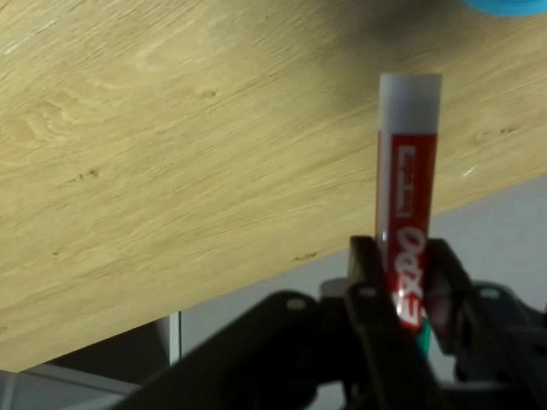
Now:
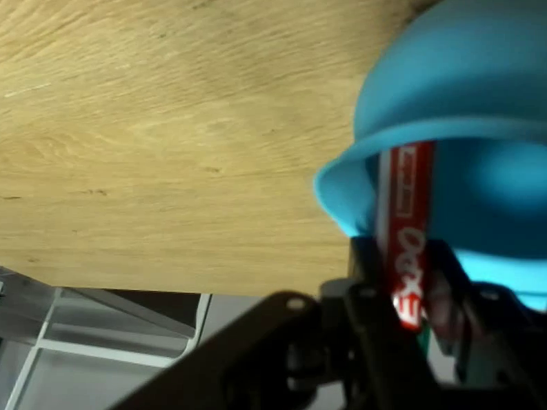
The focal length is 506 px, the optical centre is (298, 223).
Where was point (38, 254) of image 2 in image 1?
[7, 315]
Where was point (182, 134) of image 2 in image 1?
[182, 52]
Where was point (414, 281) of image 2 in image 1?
moved
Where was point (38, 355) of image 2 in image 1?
out of view
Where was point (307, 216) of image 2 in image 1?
[297, 131]
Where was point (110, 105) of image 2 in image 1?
[115, 31]
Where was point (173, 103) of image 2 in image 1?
[176, 9]
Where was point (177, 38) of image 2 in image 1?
out of view
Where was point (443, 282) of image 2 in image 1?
on the gripper
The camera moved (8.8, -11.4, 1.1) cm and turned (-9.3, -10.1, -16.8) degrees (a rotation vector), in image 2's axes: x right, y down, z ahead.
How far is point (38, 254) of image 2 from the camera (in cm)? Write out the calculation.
Same point in image 1: (7, 315)
Lens distortion: small
Without the rotation = (7, 315) rotated by (9.3, 10.1, 16.8) degrees = (114, 161)
Disparity in y = 161 - 254 = -93 px
Pixels from centre = 161 - 223 = -62 px
Depth = (focal length * move down - pixels from centre * move ahead) / disparity = (506 * (-11.4) - (-62) * 1.1) / (-93) = (-5768.4 - (-68.2)) / (-93) = -5700.2 / (-93) = 61.3 cm
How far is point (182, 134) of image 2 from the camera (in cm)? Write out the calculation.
Same point in image 1: (182, 52)
Lens distortion: small
Without the rotation = (182, 52) rotated by (9.3, 10.1, 16.8) degrees = (336, -56)
Disparity in y = -56 - 134 = -190 px
Pixels from centre = -56 - 223 = -279 px
Depth = (focal length * move down - pixels from centre * move ahead) / disparity = (506 * (-11.4) - (-279) * 1.1) / (-190) = (-5768.4 - (-306.9)) / (-190) = -5461.5 / (-190) = 28.7 cm
